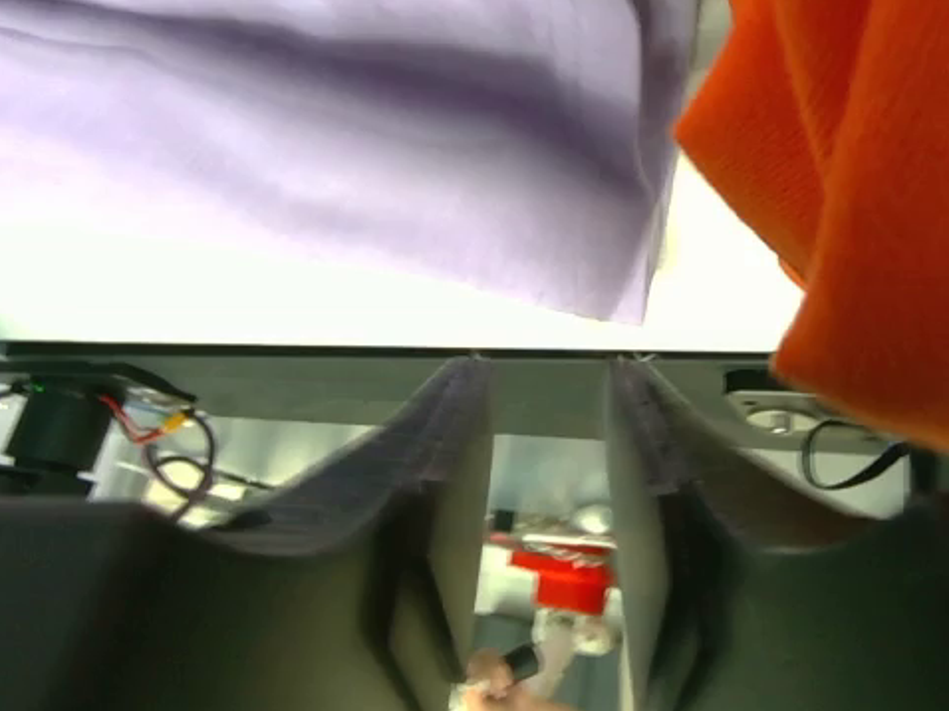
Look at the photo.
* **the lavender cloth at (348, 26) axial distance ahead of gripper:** 56 millimetres
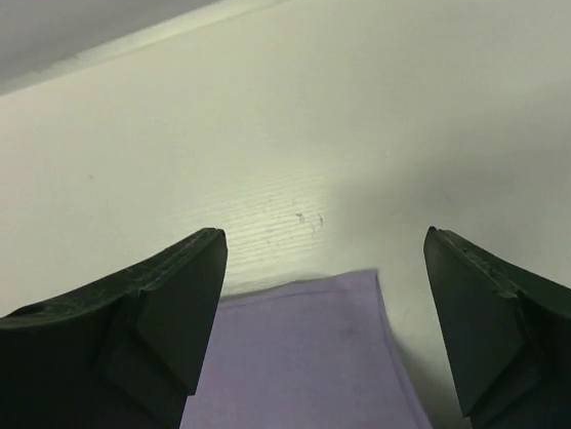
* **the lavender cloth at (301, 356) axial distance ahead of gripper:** 16 millimetres
